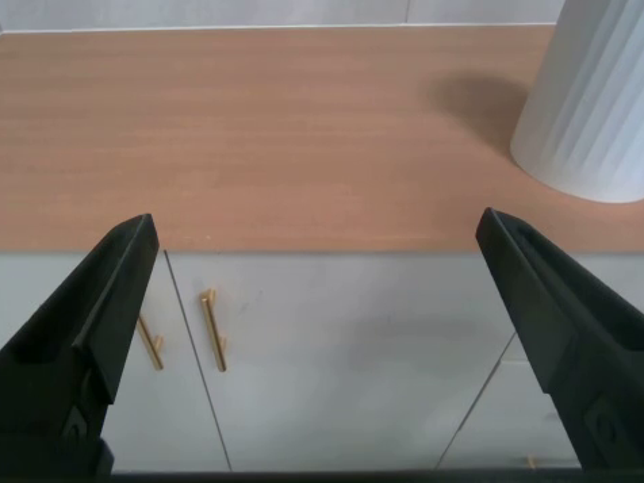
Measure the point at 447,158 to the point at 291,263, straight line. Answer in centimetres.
About 22.4 centimetres apart.
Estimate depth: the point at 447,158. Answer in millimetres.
Its depth is about 516 millimetres.
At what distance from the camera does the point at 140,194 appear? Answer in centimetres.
44.6 centimetres from the camera.
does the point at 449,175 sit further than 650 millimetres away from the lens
no
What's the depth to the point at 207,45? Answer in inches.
The point at 207,45 sits about 30.3 inches away.
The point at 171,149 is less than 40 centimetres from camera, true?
no
